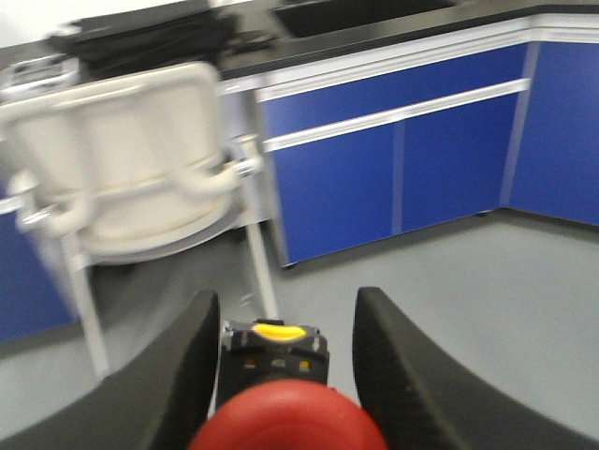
Operator: Is the red switch at (285, 421) farther from the camera than the point at (545, 195), or is it the other way around?
Robot: the point at (545, 195)
Operator: Could you check if the point at (407, 419) is closer to the camera than 0.4 feet? Reply YES or NO.
Robot: YES
Operator: Which is closer to the camera if you compare the point at (43, 61) and the point at (504, 133)?
Robot: the point at (43, 61)
Operator: How far back from the lens is the point at (118, 292)?
Robot: 5.5 feet
Operator: Give me the range from the camera to the point at (417, 308).
Robot: 4.7 feet
Operator: Q: distance between the red switch at (285, 421) and the point at (18, 349)?
Robot: 5.6 feet
